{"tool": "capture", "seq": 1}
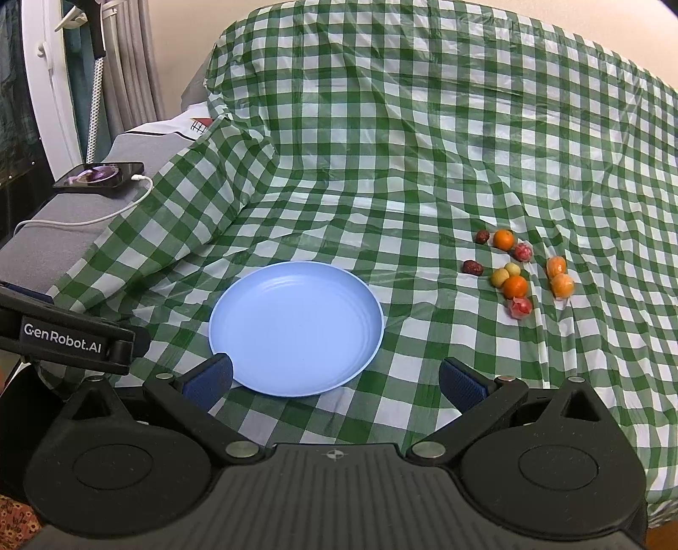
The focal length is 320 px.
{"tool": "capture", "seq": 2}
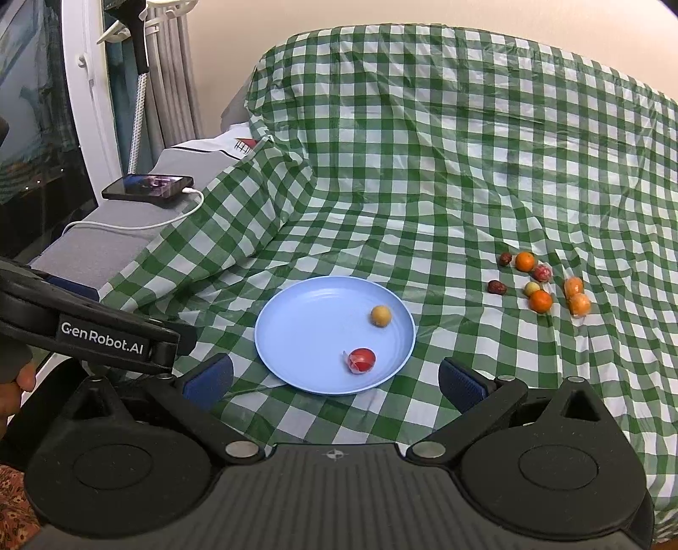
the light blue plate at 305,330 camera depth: 16.2 in.
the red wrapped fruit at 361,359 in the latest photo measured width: 1.3 in.
